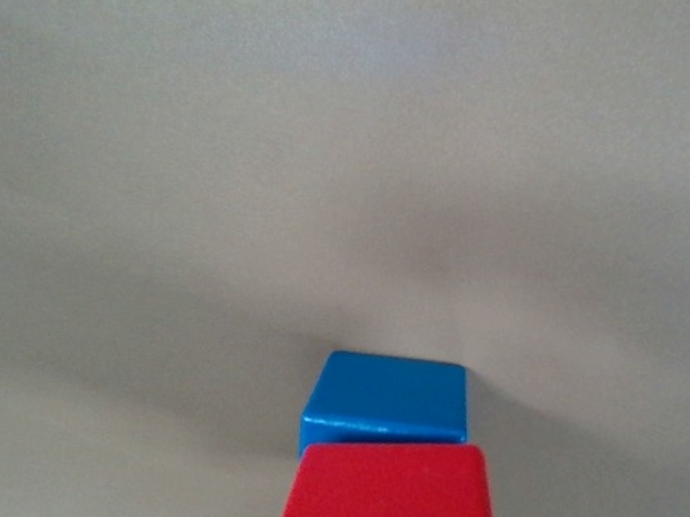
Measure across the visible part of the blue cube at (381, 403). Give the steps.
Actual size ≈ 5.1 cm
Edge pixels: (307, 403), (467, 403)
Size in the image = 467 - 307 = 160 px
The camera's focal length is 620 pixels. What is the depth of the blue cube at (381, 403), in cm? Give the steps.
Depth = focal length × actual size / size in the image = 620 × 5.1 / 160 = 19.8 cm
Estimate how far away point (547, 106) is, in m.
0.190
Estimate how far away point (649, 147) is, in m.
0.194
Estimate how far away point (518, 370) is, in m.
0.225
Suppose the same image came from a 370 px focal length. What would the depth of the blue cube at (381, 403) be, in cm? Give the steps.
Depth = focal length × actual size / size in the image = 370 × 5.1 / 160 = 11.8 cm
